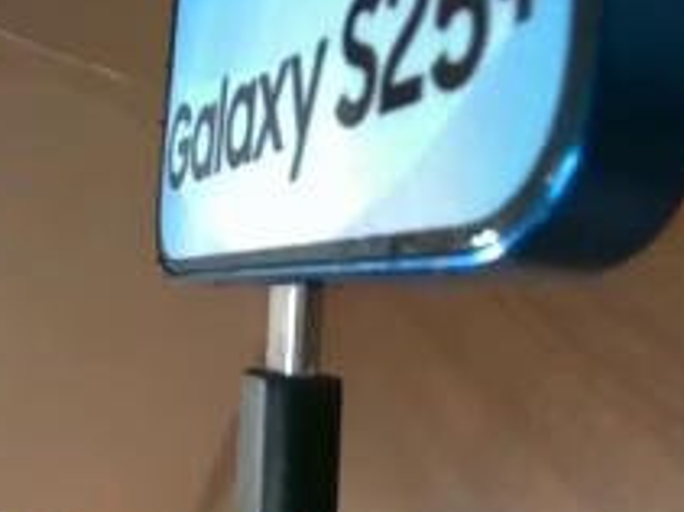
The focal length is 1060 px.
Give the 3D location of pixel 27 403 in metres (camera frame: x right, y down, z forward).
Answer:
(-0.268, 0.126, 0.876)

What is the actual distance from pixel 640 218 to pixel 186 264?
0.179ft

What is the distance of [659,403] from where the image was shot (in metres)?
0.455

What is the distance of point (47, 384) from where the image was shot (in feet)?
2.872

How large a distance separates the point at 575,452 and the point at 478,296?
0.146 meters

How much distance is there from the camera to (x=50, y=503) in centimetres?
91.6

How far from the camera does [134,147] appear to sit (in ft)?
2.725

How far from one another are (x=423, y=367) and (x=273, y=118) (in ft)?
1.906

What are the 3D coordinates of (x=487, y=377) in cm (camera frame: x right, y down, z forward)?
(8.0, 6.8, 58.5)

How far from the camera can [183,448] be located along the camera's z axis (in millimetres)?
933

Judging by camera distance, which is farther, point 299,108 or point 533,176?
point 299,108

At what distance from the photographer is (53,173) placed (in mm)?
818

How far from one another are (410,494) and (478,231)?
0.588m

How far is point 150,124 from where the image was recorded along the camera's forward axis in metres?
0.829

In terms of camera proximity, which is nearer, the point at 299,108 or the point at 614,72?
the point at 614,72

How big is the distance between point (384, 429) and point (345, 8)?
621 mm

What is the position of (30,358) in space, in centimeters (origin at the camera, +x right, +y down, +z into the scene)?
(-26.1, 8.6, 86.3)

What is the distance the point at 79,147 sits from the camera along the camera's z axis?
2.683ft

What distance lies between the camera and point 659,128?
1.90 inches

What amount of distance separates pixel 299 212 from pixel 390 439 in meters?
0.604
